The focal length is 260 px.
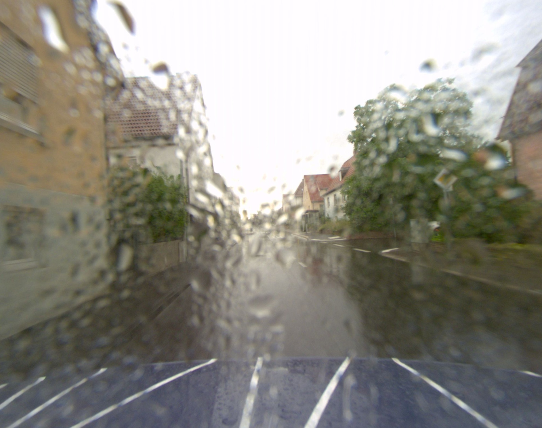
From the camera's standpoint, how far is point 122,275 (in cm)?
701

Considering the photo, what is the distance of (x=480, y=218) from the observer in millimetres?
8358

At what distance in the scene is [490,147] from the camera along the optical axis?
25.0 meters

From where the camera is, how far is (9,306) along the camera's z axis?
3.27 meters

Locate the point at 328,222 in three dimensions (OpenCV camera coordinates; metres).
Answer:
(6.20, 0.96, 28.94)

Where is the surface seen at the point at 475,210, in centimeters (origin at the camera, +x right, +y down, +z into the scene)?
(627, -8, 833)

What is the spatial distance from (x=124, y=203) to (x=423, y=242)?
1071cm

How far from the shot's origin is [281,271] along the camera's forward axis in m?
8.97

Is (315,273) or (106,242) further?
(315,273)

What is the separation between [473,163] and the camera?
1967cm

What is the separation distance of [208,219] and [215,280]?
971 cm

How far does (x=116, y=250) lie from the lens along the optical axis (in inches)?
287

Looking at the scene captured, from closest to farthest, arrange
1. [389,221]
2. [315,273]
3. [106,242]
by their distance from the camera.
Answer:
[106,242] → [315,273] → [389,221]

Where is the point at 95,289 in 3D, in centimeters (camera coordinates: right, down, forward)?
(-354, 152, 506)

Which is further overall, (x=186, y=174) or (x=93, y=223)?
(x=186, y=174)

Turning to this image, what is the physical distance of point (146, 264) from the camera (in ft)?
24.1

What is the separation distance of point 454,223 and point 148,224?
9720 millimetres

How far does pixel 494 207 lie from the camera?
26.6 feet

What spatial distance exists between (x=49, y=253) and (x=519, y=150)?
13.4 meters

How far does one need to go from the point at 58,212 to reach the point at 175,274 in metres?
4.81

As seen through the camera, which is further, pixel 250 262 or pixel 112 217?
pixel 250 262

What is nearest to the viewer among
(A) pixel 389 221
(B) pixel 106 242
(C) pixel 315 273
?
(B) pixel 106 242

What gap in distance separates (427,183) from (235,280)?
646 inches
